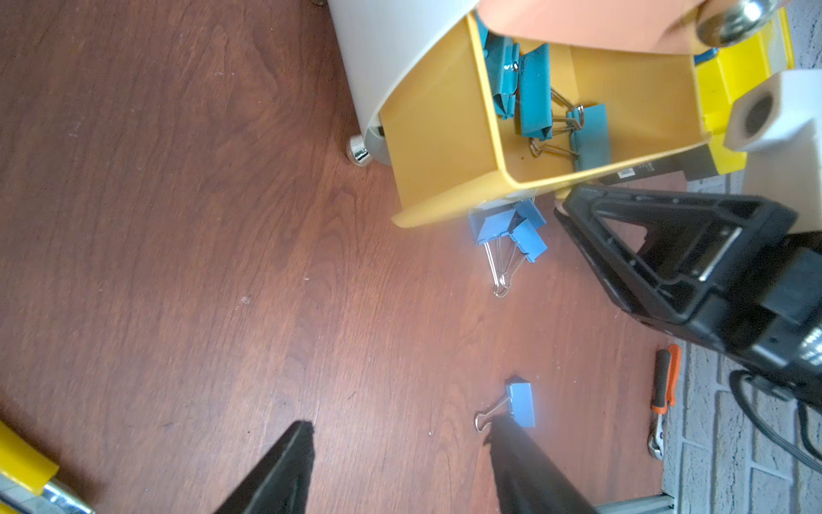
Query: Identify whether the lone blue clip at pixel (x=520, y=401) is left or right of the gripper in the image.
Result: right
Query: What distance along the pointing axis separates the jaws from the lone blue clip at pixel (x=520, y=401)?
Result: 0.172 meters
